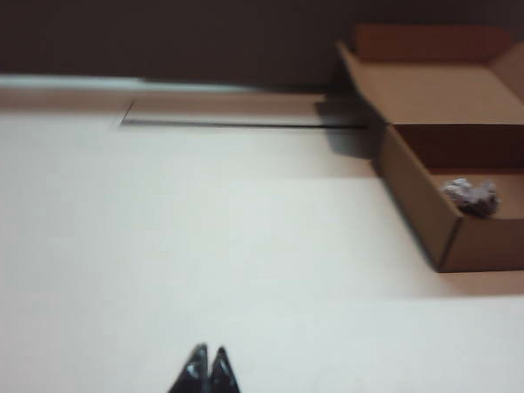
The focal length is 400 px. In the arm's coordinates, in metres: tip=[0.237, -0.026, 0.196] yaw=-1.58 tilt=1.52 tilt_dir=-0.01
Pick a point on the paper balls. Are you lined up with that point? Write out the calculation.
Paper balls: at (471, 196)
Going straight down, the gripper lands: below the picture
Error right in the picture ≈ 0.242 m
Error up in the picture ≈ 0.310 m
Picture right, in the arm's axes = (cos(yaw), sin(yaw)) = (cos(-1.58), sin(-1.58)) = (-0.009, -1.000)
Picture up, in the arm's axes = (-sin(yaw), cos(yaw)) = (1.000, -0.009)
Move = error right · picture right + error up · picture up = 0.242 · (-0.009, -1.000) + 0.310 · (1.000, -0.009) = (0.308, -0.245) m
New position = tip + move = (0.237, -0.026) + (0.308, -0.245) = (0.545, -0.271) m
Distance to move = √(0.308² + (-0.245)²) = 0.394 m
Lined up (within 0.02 m)? 0.394 ≥ 0.02, so no
